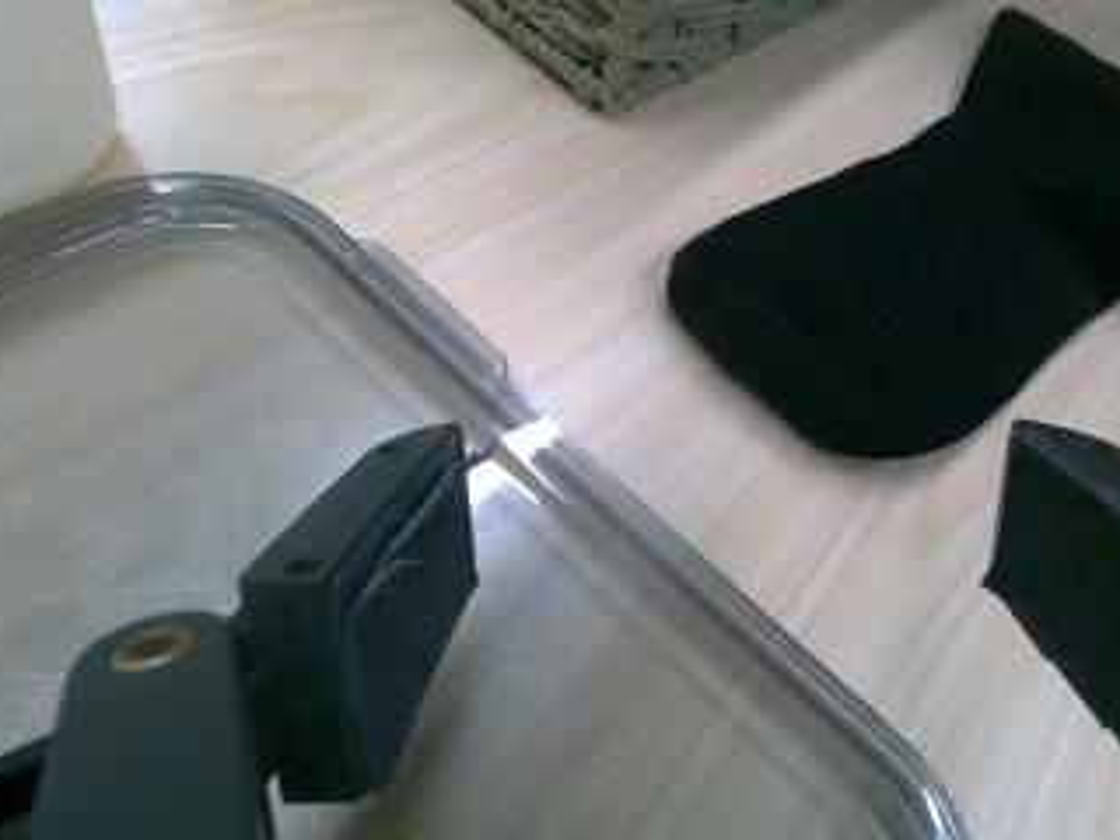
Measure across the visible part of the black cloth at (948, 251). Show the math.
Actual size ≈ 7.8 cm
Edges: (880, 159), (1033, 367)
Size in pixels = √((1033 - 880)² + (367 - 159)²) = 258 px
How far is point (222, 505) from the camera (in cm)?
12.4
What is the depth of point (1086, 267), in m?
0.234
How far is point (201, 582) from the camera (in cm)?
11.7
